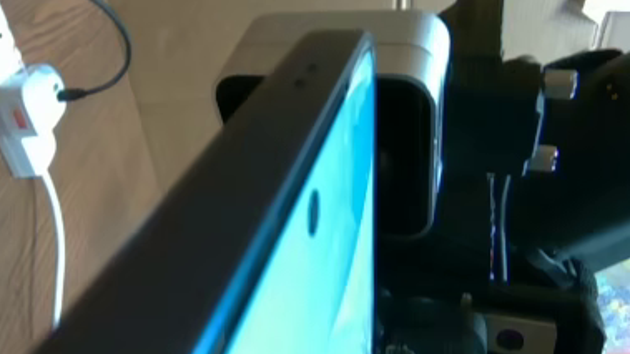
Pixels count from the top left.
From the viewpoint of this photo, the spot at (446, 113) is 10.5 cm away.
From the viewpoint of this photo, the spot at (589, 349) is 12.5 cm away.
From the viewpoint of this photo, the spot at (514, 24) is 86.1 cm away.
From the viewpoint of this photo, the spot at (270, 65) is 10.0 cm away.
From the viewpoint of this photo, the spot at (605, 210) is 17.6 cm away.
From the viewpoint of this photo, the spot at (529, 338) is 12.8 cm away.
